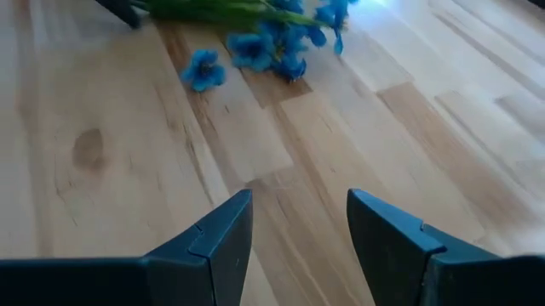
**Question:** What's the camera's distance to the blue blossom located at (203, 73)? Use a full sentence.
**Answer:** Relative to the camera, the blue blossom located at (203, 73) sits at a depth of 20.7 cm.

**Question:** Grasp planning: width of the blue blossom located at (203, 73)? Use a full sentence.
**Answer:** For the blue blossom located at (203, 73), the width is 2.8 cm.

